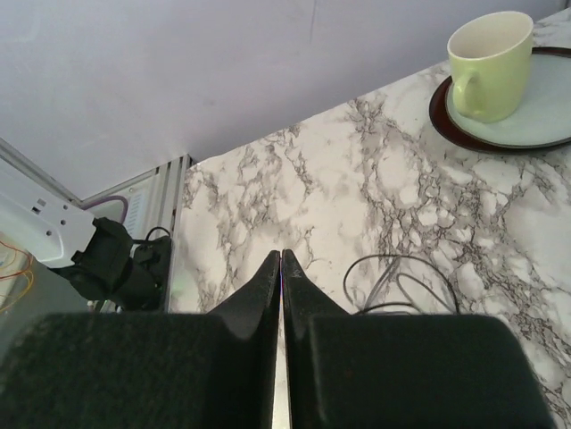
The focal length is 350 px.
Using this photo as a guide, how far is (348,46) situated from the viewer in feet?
1.945

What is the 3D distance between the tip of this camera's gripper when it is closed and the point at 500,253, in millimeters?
308

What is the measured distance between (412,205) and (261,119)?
36.4 centimetres

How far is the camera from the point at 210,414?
0.033 metres

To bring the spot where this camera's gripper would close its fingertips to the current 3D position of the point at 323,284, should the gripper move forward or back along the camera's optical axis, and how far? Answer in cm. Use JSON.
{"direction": "forward", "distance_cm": 26.9}

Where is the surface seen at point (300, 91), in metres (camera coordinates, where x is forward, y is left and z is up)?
(0.646, -0.024, 0.230)

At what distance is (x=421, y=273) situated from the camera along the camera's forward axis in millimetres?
379

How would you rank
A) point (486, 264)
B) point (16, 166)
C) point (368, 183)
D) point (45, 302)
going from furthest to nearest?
point (16, 166) > point (45, 302) > point (368, 183) > point (486, 264)

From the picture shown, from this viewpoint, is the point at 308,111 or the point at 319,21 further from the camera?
the point at 308,111

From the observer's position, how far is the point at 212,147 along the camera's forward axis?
28.28 inches

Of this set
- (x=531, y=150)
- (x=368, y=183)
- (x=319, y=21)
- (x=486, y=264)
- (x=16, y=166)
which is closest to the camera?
(x=486, y=264)

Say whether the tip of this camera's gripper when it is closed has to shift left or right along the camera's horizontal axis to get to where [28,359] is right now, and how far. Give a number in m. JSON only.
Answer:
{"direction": "left", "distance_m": 0.017}

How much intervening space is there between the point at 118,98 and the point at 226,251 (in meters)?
0.355

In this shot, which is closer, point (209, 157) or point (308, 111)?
point (308, 111)

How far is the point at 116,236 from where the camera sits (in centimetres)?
44.4

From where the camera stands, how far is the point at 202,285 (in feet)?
1.620

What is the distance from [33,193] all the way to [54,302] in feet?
1.059

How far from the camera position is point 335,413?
0.028 metres

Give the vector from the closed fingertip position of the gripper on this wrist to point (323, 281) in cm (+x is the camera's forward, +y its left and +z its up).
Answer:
(27.2, -4.9, -6.0)

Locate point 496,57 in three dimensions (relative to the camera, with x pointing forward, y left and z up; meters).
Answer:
(0.358, -0.217, 0.164)

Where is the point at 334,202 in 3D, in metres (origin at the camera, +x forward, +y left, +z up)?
(0.489, -0.065, 0.019)

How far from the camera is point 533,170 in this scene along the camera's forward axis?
1.307ft

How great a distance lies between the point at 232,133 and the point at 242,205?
203mm

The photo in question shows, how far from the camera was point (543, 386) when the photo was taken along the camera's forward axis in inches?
11.09

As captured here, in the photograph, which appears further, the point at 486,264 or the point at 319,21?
the point at 319,21

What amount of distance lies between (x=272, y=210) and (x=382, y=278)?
0.664ft

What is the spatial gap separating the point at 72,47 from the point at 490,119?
0.625m
